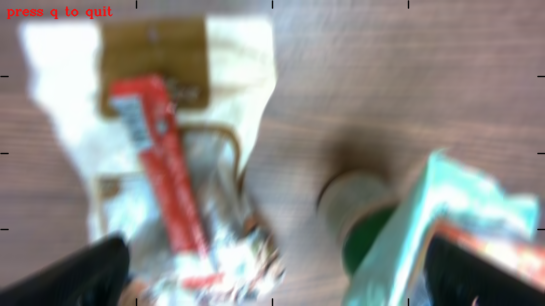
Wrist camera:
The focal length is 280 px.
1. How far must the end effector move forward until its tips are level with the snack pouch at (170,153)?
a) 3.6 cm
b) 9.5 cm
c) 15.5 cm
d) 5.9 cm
b)
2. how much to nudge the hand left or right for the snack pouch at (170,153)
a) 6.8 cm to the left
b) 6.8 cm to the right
a)
